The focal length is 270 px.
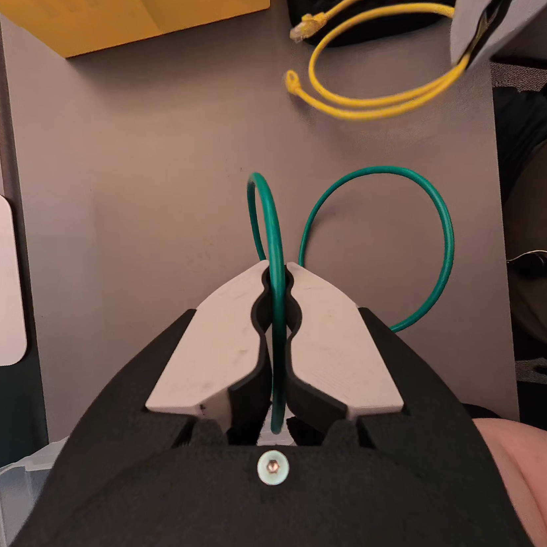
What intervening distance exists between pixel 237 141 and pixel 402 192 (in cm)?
20.1

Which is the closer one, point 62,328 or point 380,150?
point 380,150

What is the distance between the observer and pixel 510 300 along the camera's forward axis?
1.200 ft

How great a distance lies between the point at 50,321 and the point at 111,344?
0.288ft

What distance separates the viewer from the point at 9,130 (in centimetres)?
36.3

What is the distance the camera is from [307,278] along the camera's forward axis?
111 mm

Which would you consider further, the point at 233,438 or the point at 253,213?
the point at 233,438

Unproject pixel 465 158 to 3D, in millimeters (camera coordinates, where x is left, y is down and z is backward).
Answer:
(-212, -127, -290)

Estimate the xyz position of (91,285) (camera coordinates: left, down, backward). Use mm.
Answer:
(230, 15, -348)

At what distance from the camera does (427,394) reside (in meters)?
0.065

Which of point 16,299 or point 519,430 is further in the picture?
point 16,299

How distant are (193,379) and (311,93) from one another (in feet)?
1.129

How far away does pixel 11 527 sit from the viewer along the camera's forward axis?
0.245m

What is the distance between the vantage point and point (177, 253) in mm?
333

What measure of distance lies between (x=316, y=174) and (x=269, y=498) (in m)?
0.313

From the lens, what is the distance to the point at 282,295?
0.111m

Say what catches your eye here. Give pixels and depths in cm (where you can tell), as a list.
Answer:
- yellow box [118, 3]: 28.8 cm
- green ethernet cord [274, 239]
- clear plastic bin [15, 491]

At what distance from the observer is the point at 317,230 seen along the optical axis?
12.26 inches
